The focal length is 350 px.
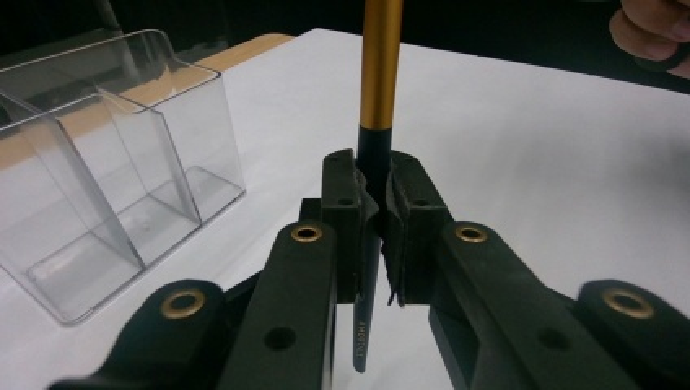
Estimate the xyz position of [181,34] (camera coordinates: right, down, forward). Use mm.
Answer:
(-1027, -1009, 2205)

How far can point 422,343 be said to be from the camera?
0.554 ft

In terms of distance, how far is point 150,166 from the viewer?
7.02 inches

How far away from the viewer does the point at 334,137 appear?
0.312 m

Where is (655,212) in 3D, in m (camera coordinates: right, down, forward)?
(0.211, 0.011, 0.239)

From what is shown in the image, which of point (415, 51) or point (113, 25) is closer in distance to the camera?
point (415, 51)

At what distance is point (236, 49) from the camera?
54.6cm

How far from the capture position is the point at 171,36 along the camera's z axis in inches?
85.04

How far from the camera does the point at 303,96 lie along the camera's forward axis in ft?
1.224

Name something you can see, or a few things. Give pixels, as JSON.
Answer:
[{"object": "brush", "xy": [383, 73]}]

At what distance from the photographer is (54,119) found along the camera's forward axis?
13.5 cm

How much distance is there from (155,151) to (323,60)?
1.049ft

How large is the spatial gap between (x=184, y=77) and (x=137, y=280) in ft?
0.401

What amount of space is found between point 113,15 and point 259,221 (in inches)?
66.52

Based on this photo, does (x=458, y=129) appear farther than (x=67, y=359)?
Yes

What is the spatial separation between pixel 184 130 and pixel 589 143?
0.320 m

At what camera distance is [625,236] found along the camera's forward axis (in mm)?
222

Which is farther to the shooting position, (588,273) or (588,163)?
(588,163)
